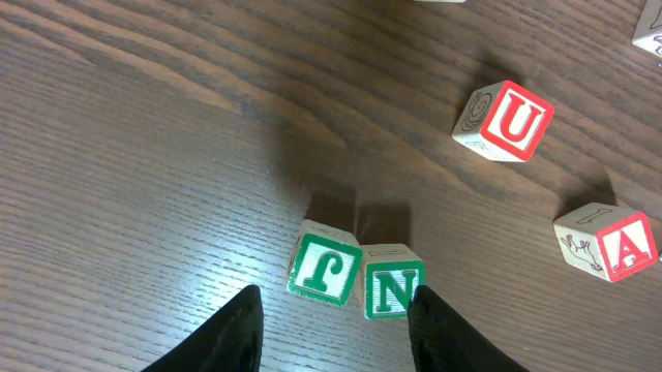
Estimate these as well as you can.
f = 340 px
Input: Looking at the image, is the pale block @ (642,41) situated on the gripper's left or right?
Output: right
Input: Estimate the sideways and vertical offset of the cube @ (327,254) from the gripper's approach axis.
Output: 2mm left, 25mm down
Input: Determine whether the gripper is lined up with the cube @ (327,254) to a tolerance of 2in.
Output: yes
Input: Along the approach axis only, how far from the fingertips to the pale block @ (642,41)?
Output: 137mm
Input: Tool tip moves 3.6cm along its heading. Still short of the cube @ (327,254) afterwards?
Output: yes
